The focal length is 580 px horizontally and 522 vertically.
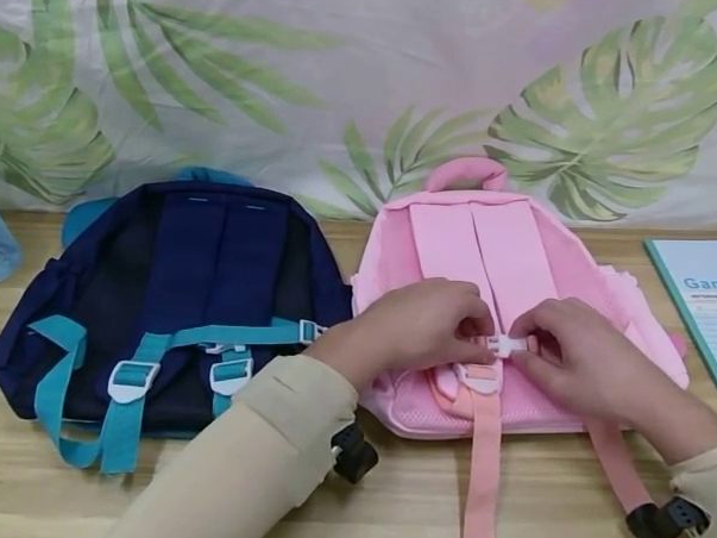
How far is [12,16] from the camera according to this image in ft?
1.434

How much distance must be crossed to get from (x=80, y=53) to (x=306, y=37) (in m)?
0.199

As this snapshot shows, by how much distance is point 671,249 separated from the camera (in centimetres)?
66.0

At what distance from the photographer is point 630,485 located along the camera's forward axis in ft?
1.585

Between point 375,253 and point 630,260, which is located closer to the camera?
point 375,253

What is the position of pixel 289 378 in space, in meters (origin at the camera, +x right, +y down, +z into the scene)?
(-0.046, 0.081, 0.396)

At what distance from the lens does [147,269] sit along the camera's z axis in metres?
0.572

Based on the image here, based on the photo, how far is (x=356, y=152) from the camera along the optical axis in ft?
2.122

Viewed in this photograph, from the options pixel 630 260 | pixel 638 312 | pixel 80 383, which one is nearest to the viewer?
pixel 80 383

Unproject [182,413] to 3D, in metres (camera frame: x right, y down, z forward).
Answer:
(-0.152, 0.138, 0.511)

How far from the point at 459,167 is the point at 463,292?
0.225 metres

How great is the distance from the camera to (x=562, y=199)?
2.241 ft

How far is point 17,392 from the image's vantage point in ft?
1.563

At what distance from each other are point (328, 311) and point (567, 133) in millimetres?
340

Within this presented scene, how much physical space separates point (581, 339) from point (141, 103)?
464 mm

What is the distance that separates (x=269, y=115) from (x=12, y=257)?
0.328 m

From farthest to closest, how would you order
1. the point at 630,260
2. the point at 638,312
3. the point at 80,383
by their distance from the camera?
the point at 630,260 > the point at 638,312 > the point at 80,383

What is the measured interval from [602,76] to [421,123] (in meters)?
0.189

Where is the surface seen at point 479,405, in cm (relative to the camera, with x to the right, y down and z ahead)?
(9.7, 12.1, 47.5)

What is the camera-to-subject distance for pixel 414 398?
47.9 centimetres

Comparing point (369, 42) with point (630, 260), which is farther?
point (630, 260)

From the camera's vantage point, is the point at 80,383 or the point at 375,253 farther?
the point at 375,253

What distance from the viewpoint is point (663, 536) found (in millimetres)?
435
